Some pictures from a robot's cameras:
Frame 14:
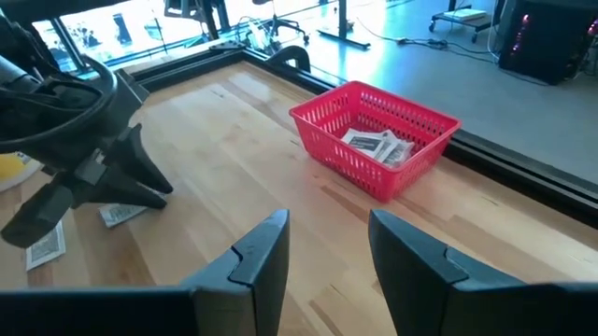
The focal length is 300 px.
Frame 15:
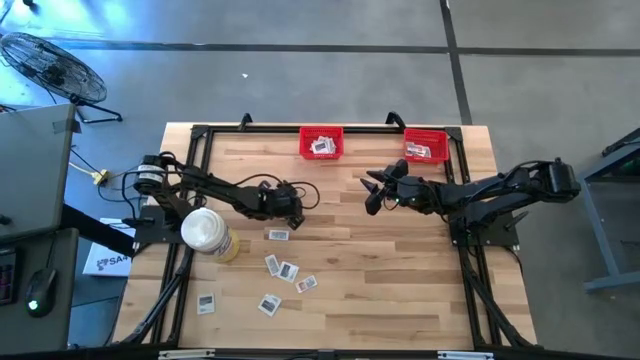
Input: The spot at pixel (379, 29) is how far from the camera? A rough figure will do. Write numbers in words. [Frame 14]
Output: Three thousand two hundred four millimetres
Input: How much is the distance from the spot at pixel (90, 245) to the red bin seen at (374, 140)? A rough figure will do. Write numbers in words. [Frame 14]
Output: Three hundred ten millimetres
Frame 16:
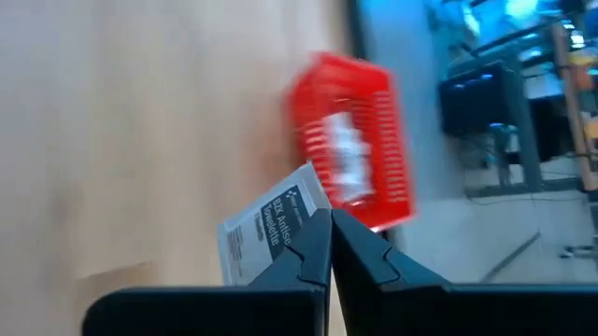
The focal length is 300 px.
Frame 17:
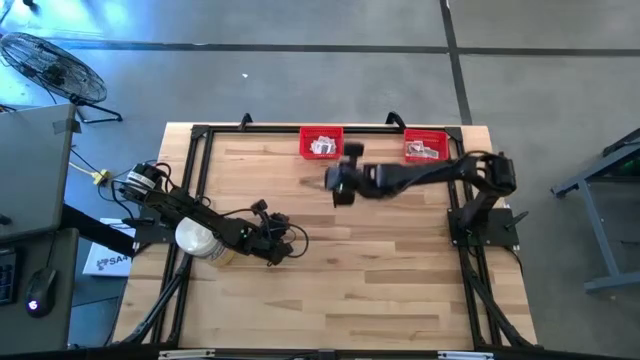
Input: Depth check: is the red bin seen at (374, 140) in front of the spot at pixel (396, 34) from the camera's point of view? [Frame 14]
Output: Yes
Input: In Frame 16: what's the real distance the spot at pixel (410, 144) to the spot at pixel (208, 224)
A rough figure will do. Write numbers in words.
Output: Two thousand twelve millimetres
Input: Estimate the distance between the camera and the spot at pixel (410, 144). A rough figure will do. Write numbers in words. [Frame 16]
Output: Two thousand sixty-one millimetres
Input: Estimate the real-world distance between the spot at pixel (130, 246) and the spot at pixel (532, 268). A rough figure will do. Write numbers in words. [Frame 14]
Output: Three hundred fifty-two millimetres
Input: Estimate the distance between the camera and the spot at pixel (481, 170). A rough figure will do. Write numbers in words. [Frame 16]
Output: Two thousand six hundred twenty-two millimetres
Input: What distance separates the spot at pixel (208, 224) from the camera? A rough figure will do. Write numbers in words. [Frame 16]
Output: Two hundred twenty-two millimetres
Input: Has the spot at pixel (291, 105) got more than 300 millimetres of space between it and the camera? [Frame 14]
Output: Yes
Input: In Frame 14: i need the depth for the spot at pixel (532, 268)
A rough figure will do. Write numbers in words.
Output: Two hundred forty-three millimetres
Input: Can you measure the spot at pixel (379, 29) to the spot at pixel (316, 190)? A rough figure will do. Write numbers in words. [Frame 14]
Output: Three thousand three hundred forty-three millimetres
